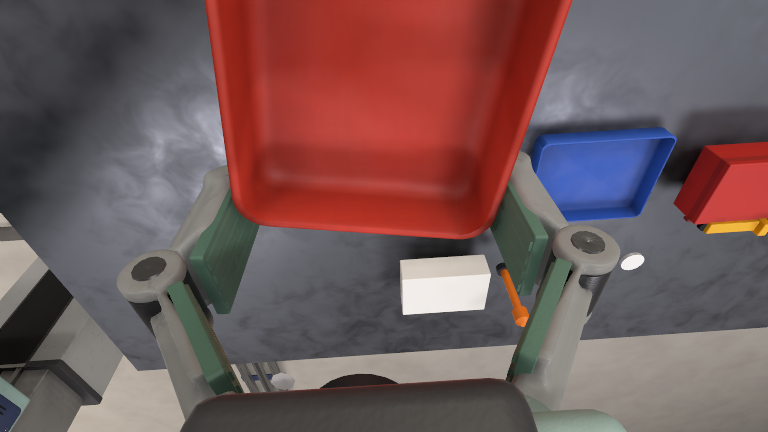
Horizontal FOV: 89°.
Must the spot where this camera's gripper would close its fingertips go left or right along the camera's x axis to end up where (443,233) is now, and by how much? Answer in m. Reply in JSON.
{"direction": "right", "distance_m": 0.024}

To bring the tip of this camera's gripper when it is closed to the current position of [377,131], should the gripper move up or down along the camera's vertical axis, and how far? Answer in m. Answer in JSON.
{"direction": "up", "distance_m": 0.020}

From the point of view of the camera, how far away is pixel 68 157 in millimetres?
519

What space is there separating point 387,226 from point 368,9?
62mm

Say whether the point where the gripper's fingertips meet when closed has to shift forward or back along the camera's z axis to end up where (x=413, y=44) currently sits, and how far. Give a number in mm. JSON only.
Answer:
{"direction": "back", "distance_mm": 24}

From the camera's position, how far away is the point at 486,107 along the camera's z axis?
12.2cm

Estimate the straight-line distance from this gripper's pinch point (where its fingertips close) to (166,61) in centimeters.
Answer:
43.1

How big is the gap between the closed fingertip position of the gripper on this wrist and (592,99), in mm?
481

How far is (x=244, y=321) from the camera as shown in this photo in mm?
765

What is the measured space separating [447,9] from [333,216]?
2.67 inches

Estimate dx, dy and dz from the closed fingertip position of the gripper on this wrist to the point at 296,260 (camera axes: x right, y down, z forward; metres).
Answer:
(-0.144, 0.083, 0.528)

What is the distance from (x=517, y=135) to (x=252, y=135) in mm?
78

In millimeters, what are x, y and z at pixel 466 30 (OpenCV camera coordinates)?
(23, -52, 110)

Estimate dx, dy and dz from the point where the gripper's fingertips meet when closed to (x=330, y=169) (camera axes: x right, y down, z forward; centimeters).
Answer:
(-1.4, -0.9, -0.1)

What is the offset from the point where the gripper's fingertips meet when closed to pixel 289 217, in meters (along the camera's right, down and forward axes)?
(-0.024, 0.008, -0.015)

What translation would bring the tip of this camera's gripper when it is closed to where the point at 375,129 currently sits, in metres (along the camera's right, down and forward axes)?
(0.002, -0.021, -0.009)

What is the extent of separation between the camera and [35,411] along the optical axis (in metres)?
0.815

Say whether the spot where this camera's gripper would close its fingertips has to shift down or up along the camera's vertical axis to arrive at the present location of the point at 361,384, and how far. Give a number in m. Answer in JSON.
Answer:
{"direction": "down", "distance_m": 0.024}

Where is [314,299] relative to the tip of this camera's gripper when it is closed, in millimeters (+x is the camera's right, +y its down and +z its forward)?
(-125, 164, 596)

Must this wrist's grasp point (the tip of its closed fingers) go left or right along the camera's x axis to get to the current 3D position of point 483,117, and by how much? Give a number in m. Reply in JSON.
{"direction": "right", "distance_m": 0.037}
